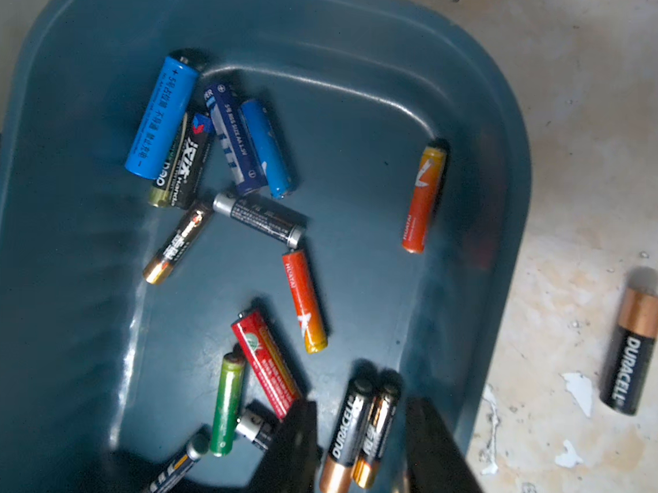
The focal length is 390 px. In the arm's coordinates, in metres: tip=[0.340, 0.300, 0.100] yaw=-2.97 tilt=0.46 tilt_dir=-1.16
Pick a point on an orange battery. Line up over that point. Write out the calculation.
Orange battery: at (295, 264)
Spot straight below the gripper: (374, 318)
Offset right in the picture ~ -0.035 m
Offset up in the picture ~ 0.024 m
Picture right, in the arm's axes = (cos(yaw), sin(yaw)) = (cos(-2.97), sin(-2.97)) = (-0.985, -0.171)
Picture up, in the arm's axes = (-sin(yaw), cos(yaw)) = (0.171, -0.985)
Move = offset right * picture right + offset up * picture up = -0.035 * (-0.985, -0.171) + 0.024 * (0.171, -0.985) = (0.039, -0.018) m
Target = tip + move = (0.340, 0.300) + (0.039, -0.018) = (0.379, 0.282) m
Distance to move = sqrt(0.039**2 + (-0.018)**2) = 0.043 m
Lined up before the move (within 0.02 m)? 0.043 >= 0.02, so no
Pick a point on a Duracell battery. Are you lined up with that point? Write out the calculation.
Duracell battery: at (641, 307)
Spot straight below the gripper: (374, 318)
Offset right in the picture ~ 0.109 m
Offset up in the picture ~ 0.012 m
Picture right, in the arm's axes = (cos(yaw), sin(yaw)) = (cos(-2.97), sin(-2.97)) = (-0.985, -0.171)
Picture up, in the arm's axes = (-sin(yaw), cos(yaw)) = (0.171, -0.985)
Move = offset right * picture right + offset up * picture up = 0.109 * (-0.985, -0.171) + 0.012 * (0.171, -0.985) = (-0.105, -0.030) m
Target = tip + move = (0.340, 0.300) + (-0.105, -0.030) = (0.235, 0.270) m
Distance to move = sqrt((-0.105)**2 + (-0.030)**2) = 0.109 m
Lined up (within 0.02 m)? 0.109 >= 0.02, so no
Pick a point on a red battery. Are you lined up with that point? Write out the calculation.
Red battery: at (249, 329)
Spot straight below the gripper: (374, 318)
Offset right in the picture ~ -0.055 m
Offset up in the picture ~ -0.004 m
Picture right, in the arm's axes = (cos(yaw), sin(yaw)) = (cos(-2.97), sin(-2.97)) = (-0.985, -0.171)
Picture up, in the arm's axes = (-sin(yaw), cos(yaw)) = (0.171, -0.985)
Move = offset right * picture right + offset up * picture up = -0.055 * (-0.985, -0.171) + (-0.004) * (0.171, -0.985) = (0.053, 0.013) m
Target = tip + move = (0.340, 0.300) + (0.053, 0.013) = (0.393, 0.313) m
Distance to move = sqrt(0.053**2 + 0.013**2) = 0.055 m
Lined up (within 0.02 m)? 0.055 >= 0.02, so no
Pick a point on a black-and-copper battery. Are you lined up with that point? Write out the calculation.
Black-and-copper battery: at (334, 485)
Spot straight below the gripper: (374, 318)
Offset right in the picture ~ -0.017 m
Offset up in the picture ~ -0.069 m
Picture right, in the arm's axes = (cos(yaw), sin(yaw)) = (cos(-2.97), sin(-2.97)) = (-0.985, -0.171)
Picture up, in the arm's axes = (-sin(yaw), cos(yaw)) = (0.171, -0.985)
Move = offset right * picture right + offset up * picture up = -0.017 * (-0.985, -0.171) + (-0.069) * (0.171, -0.985) = (0.005, 0.071) m
Target = tip + move = (0.340, 0.300) + (0.005, 0.071) = (0.345, 0.371) m
Distance to move = sqrt(0.005**2 + 0.071**2) = 0.071 m
Lined up (within 0.02 m)? 0.071 >= 0.02, so no
